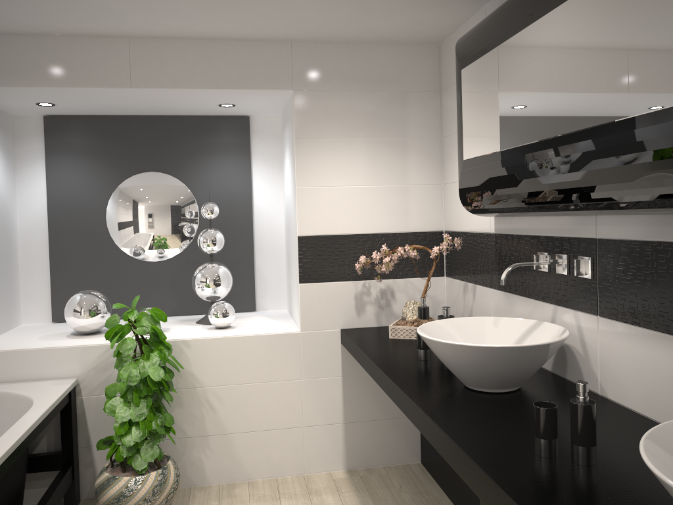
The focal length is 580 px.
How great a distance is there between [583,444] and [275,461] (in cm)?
227

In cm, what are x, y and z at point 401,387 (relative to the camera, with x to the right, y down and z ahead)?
(25, 59, 223)

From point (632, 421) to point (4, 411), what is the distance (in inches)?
112

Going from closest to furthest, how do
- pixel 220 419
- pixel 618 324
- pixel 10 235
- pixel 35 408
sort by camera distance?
pixel 618 324 < pixel 35 408 < pixel 220 419 < pixel 10 235

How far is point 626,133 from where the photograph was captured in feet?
4.96

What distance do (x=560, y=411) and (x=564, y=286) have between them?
547mm

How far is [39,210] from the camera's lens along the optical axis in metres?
3.92

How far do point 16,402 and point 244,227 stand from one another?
1785mm

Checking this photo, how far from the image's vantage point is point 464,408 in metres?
1.97

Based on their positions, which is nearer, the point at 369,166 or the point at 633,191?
the point at 633,191

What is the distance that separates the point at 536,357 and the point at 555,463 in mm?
526

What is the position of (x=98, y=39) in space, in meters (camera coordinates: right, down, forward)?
(-1.29, -1.05, 3.16)

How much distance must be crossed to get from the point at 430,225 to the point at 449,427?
1.86m

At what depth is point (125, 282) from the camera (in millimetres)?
3998

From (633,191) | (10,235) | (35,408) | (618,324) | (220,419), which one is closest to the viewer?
(633,191)

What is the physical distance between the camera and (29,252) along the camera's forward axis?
12.8 feet

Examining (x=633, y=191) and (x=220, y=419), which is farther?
(x=220, y=419)

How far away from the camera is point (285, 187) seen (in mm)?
3996

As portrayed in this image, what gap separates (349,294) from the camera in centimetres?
344

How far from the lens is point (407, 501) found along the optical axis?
3068 millimetres

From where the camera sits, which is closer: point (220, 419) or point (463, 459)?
point (463, 459)

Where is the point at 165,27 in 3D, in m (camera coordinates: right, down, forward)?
(-0.90, -1.08, 3.06)

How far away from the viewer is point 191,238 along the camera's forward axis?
4064mm
